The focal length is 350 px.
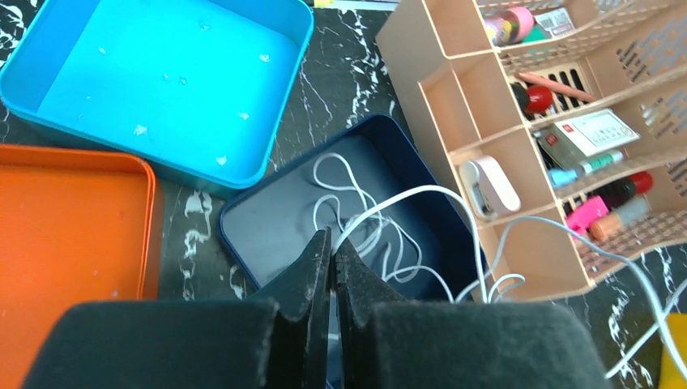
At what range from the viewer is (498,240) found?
0.401 m

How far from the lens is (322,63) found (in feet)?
1.236

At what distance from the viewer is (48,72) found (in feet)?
0.903

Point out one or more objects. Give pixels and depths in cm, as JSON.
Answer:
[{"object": "navy tray", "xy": [267, 231], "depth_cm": 32.0}]

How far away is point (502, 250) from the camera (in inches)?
15.80

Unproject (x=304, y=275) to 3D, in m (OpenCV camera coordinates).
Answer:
(-0.009, 0.021, 0.096)

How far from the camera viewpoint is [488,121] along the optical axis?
0.371m

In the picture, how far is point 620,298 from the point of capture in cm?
45.2

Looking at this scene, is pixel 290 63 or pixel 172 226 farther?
pixel 290 63

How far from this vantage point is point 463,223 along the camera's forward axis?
32.4 centimetres

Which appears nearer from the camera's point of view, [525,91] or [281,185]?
[281,185]

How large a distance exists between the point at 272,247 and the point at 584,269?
31.5cm

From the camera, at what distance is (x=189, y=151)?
1.022 feet

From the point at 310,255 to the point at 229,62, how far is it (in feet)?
0.944

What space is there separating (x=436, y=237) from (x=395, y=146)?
0.108 m

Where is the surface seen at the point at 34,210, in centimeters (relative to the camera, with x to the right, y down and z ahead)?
(-23.2, 0.9, 26.5)

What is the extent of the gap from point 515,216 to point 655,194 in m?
0.288

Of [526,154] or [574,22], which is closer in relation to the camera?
[526,154]
